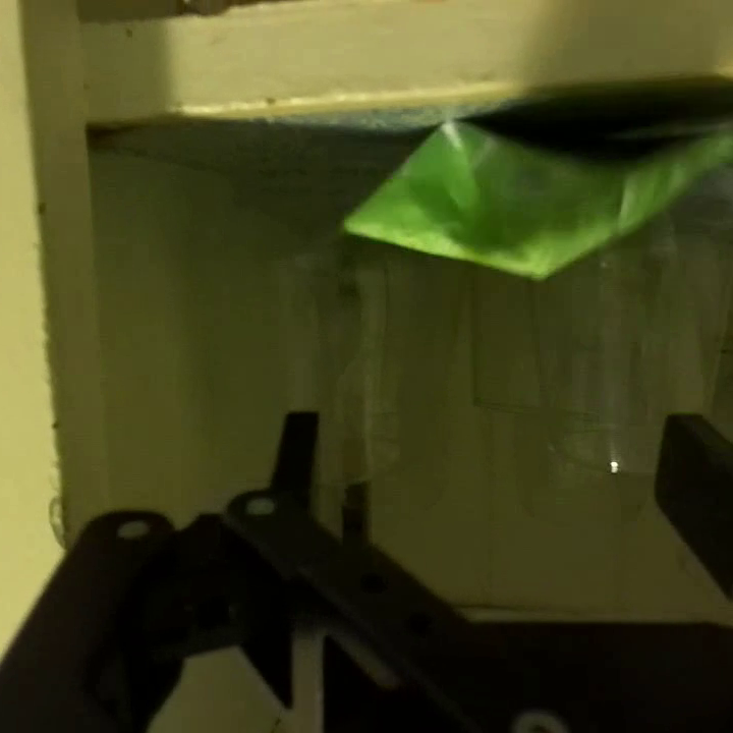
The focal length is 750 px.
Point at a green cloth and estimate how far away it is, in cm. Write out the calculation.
Pixel: (500, 205)
Edge pixels: (539, 278), (545, 152)
Size in the image = sqrt((545 - 539)^2 + (278 - 152)^2) = 126 px
Physical size ≈ 2.8 cm
Distance from the camera = focal length * physical size / size in the image = 750 * 2.8 / 126 = 16.7 cm
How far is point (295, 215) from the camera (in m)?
0.302
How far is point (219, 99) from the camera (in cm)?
16.6
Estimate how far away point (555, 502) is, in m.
0.441
